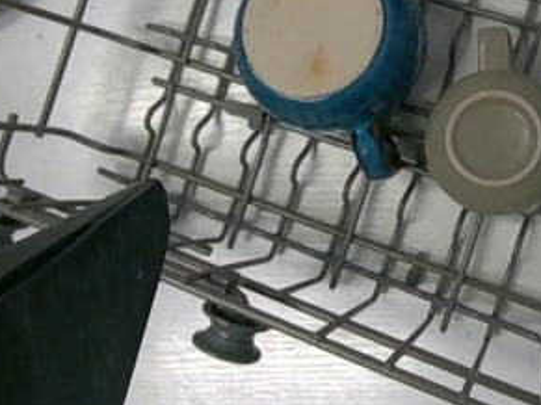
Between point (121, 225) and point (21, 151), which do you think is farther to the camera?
point (21, 151)

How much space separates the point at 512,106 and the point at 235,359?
15.0cm

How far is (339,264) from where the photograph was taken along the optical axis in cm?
36.6

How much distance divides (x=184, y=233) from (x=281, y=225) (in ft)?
0.186

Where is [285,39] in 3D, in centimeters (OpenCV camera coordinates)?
(0.6, -6.9, 30.7)

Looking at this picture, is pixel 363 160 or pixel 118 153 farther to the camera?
pixel 118 153

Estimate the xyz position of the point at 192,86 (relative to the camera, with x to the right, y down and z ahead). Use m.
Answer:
(-0.042, -0.064, 0.404)

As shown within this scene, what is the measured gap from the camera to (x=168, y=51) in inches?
16.18

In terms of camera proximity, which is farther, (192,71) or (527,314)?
(192,71)

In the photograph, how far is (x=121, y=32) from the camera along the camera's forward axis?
0.422 metres

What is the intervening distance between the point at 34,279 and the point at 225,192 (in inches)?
11.43

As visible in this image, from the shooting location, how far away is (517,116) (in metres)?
0.281

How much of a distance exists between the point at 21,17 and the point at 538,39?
0.976 ft

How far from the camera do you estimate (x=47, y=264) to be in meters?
0.107

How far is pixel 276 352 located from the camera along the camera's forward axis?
0.393 meters

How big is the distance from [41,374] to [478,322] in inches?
11.00

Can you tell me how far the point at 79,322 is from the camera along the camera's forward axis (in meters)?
0.117

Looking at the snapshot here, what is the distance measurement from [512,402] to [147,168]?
0.733ft

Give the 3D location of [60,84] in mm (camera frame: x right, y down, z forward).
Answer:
(-110, -63, 403)

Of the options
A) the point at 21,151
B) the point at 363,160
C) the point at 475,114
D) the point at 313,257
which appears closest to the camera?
the point at 475,114

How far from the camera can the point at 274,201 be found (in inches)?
15.26

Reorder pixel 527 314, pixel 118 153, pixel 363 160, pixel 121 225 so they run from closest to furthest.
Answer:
pixel 121 225, pixel 363 160, pixel 527 314, pixel 118 153

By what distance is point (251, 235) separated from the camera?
0.387 metres
